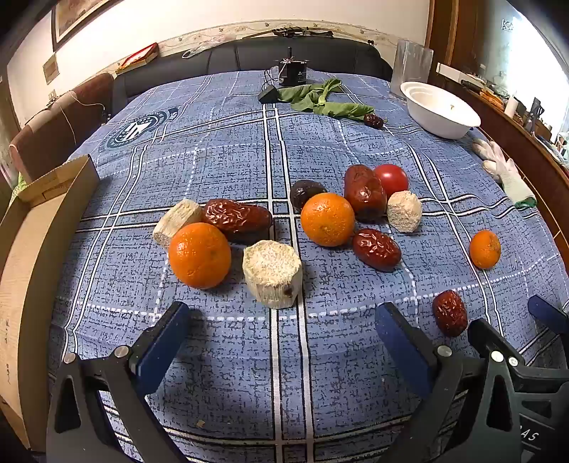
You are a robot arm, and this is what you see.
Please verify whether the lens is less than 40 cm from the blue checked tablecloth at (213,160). yes
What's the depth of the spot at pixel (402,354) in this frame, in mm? 71 mm
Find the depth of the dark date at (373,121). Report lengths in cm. 23.8 cm
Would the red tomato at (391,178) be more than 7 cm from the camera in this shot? yes
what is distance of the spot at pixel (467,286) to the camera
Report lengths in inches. 4.5 in
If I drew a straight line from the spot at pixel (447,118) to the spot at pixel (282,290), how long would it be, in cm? 31.2 cm
